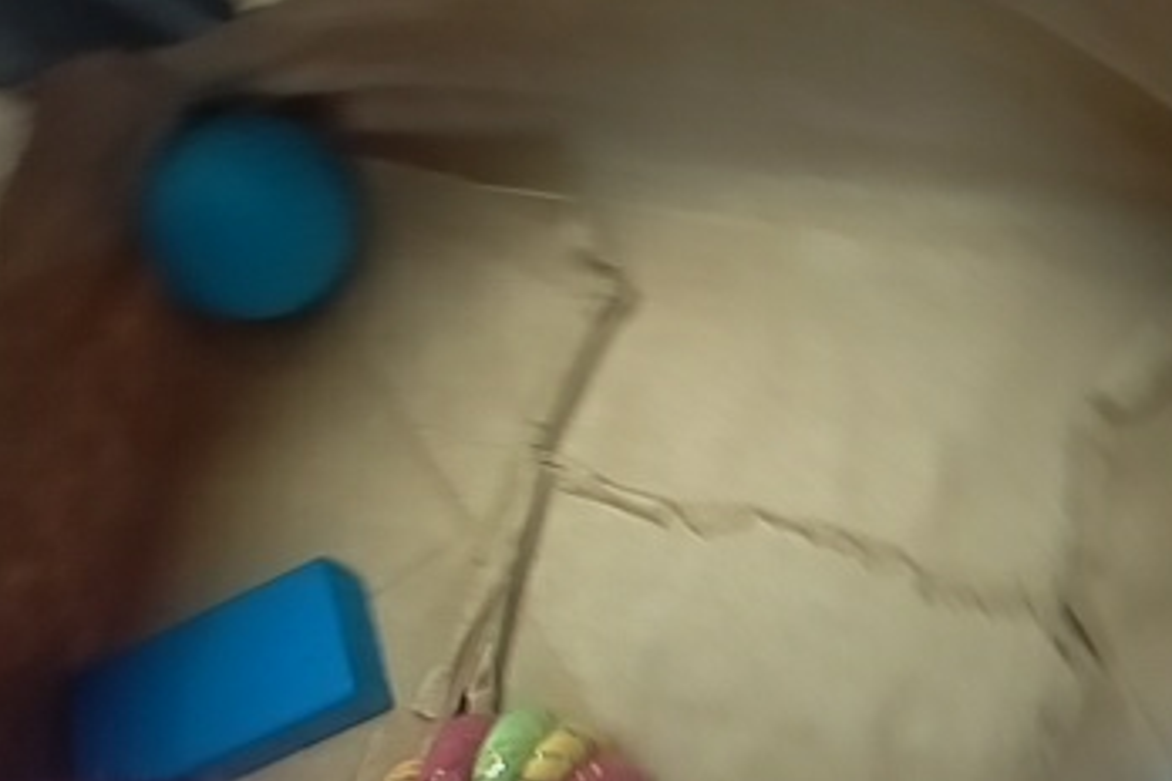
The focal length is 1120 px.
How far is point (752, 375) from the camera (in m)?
0.225
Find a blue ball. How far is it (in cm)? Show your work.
Position in the image: (250, 203)
Opposite edges: (143, 217), (358, 217)
Apparent size = 358 - 143 = 215 px
Real size ≈ 4.1 cm
Depth = focal length * real size / apparent size = 1120 * 4.1 / 215 = 21.4 cm
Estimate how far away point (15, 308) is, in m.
0.208
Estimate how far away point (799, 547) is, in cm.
21.8
